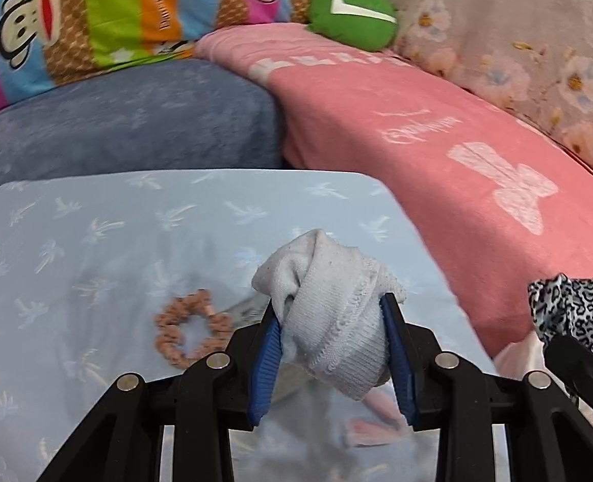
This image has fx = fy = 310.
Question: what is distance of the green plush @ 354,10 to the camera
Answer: about 91.2 centimetres

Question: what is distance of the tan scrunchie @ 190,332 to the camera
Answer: about 26.5 centimetres

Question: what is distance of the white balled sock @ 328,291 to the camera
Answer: about 9.9 centimetres

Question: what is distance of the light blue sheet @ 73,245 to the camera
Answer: about 30.3 centimetres

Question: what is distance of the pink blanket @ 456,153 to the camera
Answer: about 49.8 centimetres

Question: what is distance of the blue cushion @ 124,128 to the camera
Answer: about 50.0 centimetres

